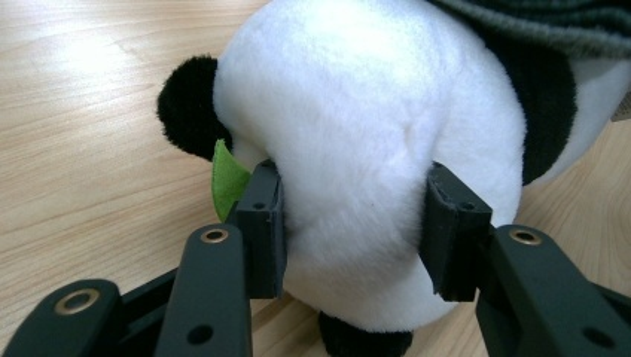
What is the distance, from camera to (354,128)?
0.269ft

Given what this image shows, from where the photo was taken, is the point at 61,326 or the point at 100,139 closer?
the point at 61,326

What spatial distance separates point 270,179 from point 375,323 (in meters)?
0.06

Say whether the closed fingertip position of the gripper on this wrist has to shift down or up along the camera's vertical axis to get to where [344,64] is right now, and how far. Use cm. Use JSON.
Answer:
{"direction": "up", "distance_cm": 3.1}

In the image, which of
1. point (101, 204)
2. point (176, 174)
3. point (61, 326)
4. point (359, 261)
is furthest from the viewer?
point (176, 174)

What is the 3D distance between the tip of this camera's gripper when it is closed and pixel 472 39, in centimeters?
6.8

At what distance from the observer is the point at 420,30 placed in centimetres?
10.1

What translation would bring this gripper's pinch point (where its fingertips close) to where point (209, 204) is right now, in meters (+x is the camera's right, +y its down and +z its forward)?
(-0.063, 0.011, 0.049)

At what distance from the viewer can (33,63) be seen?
185 millimetres

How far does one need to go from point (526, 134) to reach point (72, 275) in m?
0.17

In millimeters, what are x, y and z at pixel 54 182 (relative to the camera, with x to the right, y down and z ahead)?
(-118, 2, 145)

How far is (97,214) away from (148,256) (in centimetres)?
3.1

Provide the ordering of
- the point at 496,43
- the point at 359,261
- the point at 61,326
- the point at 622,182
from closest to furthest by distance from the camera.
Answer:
the point at 61,326 → the point at 359,261 → the point at 496,43 → the point at 622,182

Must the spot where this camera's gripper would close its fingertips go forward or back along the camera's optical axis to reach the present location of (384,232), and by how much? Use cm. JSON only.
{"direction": "back", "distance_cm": 2.5}

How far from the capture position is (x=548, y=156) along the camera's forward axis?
0.389 feet

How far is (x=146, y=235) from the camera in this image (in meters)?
0.14

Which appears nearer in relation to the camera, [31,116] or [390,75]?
[390,75]

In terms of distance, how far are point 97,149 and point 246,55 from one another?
4.65 inches

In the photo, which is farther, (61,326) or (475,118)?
(475,118)

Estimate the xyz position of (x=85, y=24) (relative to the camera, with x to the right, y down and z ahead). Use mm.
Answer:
(-158, -106, 220)

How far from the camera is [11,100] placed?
0.17 meters

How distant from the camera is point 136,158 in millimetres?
165

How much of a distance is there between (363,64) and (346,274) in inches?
2.32

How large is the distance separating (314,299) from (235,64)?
0.07m

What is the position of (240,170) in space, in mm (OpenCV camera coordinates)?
(-24, -3, 105)

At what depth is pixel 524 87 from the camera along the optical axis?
0.12 m

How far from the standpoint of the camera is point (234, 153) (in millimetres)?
108
